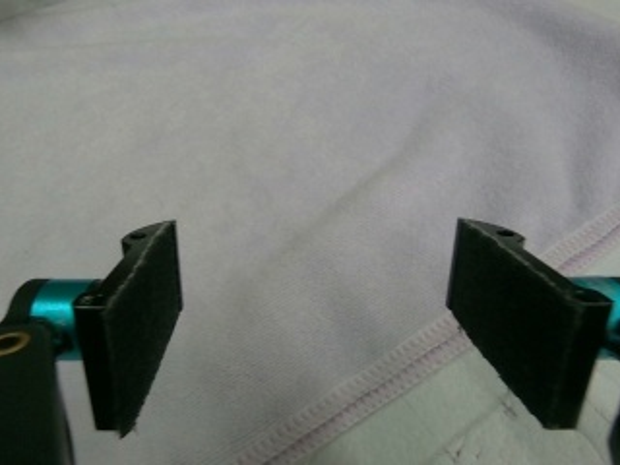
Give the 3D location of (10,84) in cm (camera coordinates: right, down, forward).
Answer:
(-18.5, -9.2, 24.3)

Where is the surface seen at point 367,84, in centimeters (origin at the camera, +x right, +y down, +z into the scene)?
(2.9, -7.8, 22.4)

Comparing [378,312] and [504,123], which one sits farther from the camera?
[504,123]

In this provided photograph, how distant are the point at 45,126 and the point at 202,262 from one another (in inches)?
5.30

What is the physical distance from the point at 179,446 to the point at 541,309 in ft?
0.35

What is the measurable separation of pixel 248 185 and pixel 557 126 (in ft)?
0.46

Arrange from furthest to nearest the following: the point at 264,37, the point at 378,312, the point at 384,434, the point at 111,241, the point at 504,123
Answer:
the point at 264,37, the point at 504,123, the point at 111,241, the point at 378,312, the point at 384,434

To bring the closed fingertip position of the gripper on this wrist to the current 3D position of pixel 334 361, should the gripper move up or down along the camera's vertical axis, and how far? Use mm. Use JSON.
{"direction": "down", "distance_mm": 36}

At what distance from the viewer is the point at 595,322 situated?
7.0cm

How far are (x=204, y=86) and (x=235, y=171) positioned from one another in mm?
71

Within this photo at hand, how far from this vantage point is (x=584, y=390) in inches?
2.87

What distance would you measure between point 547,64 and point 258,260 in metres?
0.18

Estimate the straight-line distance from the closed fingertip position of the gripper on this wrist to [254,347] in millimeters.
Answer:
48

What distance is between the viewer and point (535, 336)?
7.8 centimetres

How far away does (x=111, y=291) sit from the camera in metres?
0.07

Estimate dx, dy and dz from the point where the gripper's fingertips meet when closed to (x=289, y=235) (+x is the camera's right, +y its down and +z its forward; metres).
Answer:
(-0.007, -0.005, 0.057)

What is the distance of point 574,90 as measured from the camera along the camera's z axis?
0.21 metres

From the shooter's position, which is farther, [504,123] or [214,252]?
[504,123]

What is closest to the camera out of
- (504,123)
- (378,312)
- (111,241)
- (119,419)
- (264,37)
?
(119,419)

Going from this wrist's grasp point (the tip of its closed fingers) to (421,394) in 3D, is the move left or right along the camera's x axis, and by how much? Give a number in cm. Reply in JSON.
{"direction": "right", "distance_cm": 3.6}

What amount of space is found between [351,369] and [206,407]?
48 millimetres

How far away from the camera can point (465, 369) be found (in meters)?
0.14

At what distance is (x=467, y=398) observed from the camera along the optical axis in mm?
133

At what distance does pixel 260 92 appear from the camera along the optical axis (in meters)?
0.23

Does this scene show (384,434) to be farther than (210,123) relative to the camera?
No

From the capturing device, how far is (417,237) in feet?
0.55

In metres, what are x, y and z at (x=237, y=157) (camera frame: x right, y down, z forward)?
(-0.035, -0.035, 0.197)
